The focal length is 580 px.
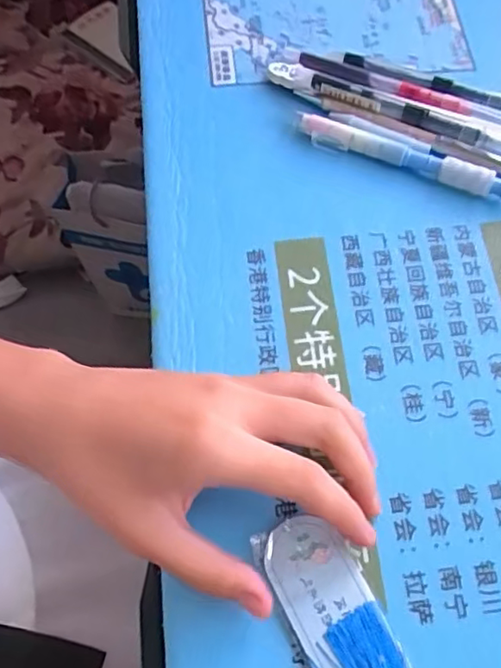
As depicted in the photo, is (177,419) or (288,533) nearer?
(177,419)

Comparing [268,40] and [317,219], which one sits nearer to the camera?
[317,219]

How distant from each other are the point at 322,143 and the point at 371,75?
57 mm

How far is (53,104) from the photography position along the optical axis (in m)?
1.234

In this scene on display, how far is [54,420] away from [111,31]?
1308mm

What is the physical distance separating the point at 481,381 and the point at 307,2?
277 mm

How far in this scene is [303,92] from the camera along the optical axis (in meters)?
0.351

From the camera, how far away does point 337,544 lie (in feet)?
0.785

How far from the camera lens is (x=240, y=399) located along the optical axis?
0.747 feet

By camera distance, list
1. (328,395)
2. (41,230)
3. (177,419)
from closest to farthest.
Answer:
1. (177,419)
2. (328,395)
3. (41,230)

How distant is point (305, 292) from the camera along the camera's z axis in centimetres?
29.9

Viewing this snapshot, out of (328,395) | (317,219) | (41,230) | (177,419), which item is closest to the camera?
(177,419)

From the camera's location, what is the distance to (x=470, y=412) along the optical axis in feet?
0.871

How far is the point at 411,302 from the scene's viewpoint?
0.959 feet

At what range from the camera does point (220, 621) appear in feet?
0.767

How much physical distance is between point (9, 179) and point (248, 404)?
3.565 ft

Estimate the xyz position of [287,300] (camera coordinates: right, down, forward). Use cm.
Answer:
(2.0, -1.6, 29.7)

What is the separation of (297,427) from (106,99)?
115.9cm

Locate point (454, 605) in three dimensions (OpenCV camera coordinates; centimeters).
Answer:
(8.6, 11.4, 22.8)

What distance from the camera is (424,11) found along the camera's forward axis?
389mm

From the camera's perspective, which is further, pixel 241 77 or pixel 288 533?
pixel 241 77

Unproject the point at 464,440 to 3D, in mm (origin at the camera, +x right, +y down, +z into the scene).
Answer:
(101, 50, 260)

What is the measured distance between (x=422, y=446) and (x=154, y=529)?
4.90 inches
